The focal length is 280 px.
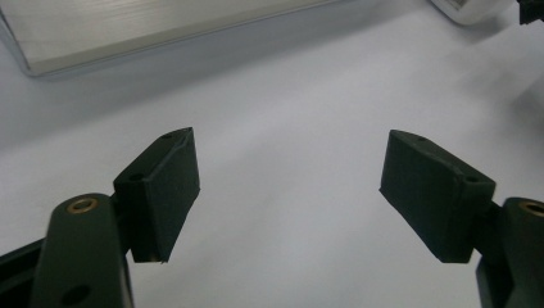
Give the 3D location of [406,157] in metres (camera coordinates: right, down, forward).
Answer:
(0.045, 0.001, 0.094)

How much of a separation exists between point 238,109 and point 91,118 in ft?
0.316

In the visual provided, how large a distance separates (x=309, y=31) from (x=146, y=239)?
0.843 ft

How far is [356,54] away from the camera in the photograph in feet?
0.911

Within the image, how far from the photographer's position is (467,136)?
26.4 centimetres

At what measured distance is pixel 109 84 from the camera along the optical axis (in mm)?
192

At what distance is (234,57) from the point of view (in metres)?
0.234

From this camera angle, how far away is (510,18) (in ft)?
1.322

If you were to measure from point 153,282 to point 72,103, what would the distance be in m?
0.125

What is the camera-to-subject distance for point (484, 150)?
0.261m

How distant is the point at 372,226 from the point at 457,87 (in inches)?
8.03

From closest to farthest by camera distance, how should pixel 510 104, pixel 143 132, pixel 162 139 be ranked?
1. pixel 162 139
2. pixel 143 132
3. pixel 510 104

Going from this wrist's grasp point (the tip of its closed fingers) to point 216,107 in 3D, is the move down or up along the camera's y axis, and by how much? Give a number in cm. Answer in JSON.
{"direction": "up", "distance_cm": 3.7}

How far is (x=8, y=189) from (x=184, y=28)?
15.4 cm

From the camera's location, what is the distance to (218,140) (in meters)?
0.194

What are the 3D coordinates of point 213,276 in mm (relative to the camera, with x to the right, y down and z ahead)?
(-32, 67, 153)

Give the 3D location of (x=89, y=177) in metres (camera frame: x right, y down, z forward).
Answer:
(-0.106, 0.014, 0.160)

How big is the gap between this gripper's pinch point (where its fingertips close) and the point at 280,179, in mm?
82

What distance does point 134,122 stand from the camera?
18.3 cm

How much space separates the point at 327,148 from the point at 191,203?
0.137 m

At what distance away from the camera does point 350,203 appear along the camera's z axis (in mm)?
197

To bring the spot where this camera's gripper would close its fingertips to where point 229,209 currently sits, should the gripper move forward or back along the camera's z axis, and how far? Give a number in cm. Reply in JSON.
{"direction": "forward", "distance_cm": 6.1}

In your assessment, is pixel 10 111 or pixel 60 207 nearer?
pixel 60 207

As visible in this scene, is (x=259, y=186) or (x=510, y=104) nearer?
(x=259, y=186)

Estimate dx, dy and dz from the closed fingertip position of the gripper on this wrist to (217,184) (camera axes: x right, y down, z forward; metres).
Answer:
(-0.045, 0.017, 0.067)

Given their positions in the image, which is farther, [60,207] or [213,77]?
[213,77]

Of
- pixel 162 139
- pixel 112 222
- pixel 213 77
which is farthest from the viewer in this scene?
pixel 213 77
